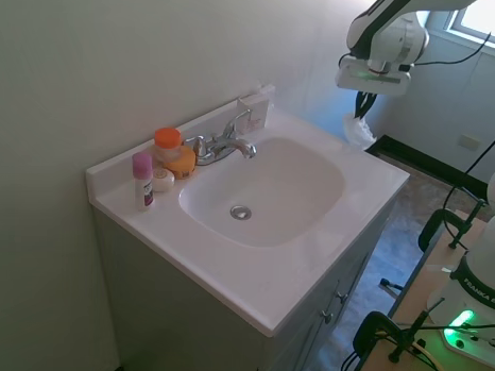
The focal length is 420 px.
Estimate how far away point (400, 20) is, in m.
0.94
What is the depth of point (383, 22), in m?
0.86
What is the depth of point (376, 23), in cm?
86.8
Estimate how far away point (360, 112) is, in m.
1.20
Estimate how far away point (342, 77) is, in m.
1.12
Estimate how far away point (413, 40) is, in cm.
93.4
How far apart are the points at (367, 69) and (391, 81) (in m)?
0.08
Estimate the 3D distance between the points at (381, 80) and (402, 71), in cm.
5.5
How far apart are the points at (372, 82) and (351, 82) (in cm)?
5.7
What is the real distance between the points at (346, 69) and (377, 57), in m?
0.15
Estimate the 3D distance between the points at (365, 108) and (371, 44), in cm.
28.5
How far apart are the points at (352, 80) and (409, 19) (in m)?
0.22
